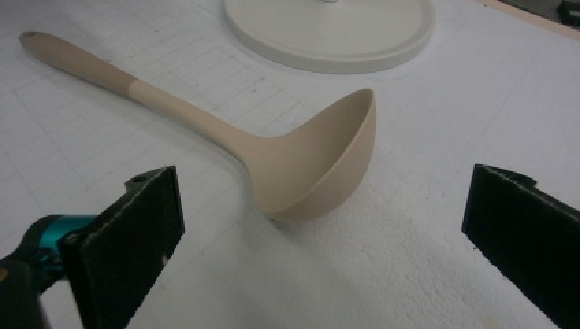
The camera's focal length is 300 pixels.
What is the Euclidean distance between the spot at pixel (524,217) and the spot at pixel (134,133), in centimeters?
20.7 centimetres
Are the camera and the spot at pixel (54,204) separated by more than 10 centimetres?
yes
Estimate the distance that separates the spot at pixel (434,167) and the spot at pixel (108,22). Answer in centimeters.
30.6 centimetres
Compute the depth of the spot at pixel (134,133) in camera coordinates. Answer in centimeters.
19.8 centimetres
Is the spot at pixel (434,167) more in the foreground than the spot at pixel (248,262)?
no
Seen from the camera, which is farther off, the spot at pixel (524,217) or the spot at pixel (34,207)?
the spot at pixel (34,207)
